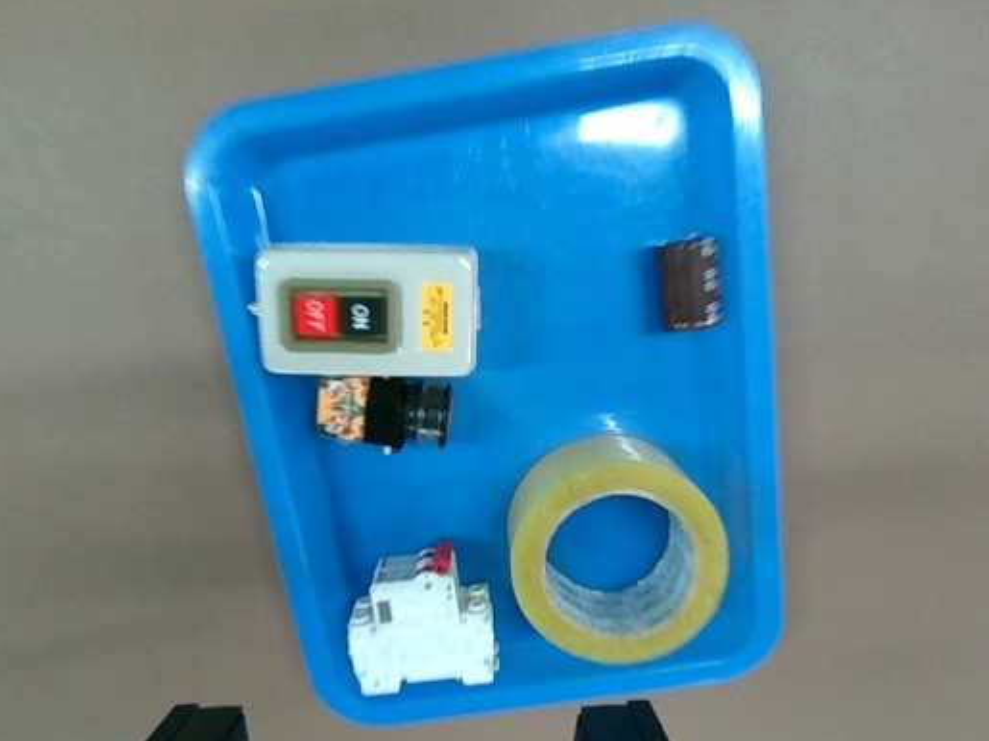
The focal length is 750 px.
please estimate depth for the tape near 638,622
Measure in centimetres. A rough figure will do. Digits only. 40
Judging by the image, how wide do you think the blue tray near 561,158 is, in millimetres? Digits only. 261
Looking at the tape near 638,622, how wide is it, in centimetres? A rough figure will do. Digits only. 11
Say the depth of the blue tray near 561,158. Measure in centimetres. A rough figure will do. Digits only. 36
